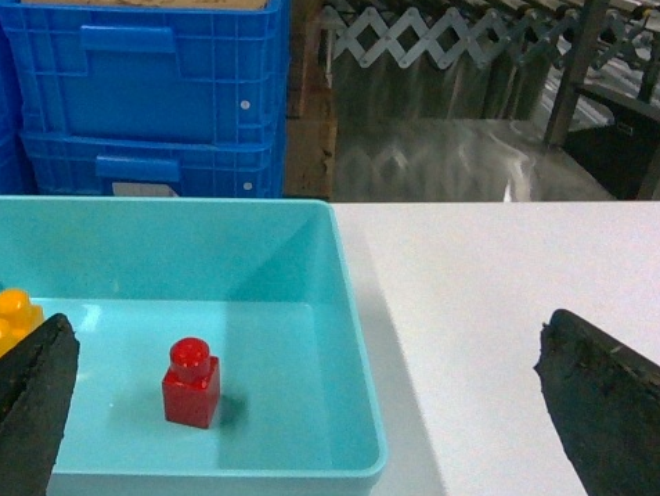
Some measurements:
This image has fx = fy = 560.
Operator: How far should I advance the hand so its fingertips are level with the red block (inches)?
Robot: 6.6 inches
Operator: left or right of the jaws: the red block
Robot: left
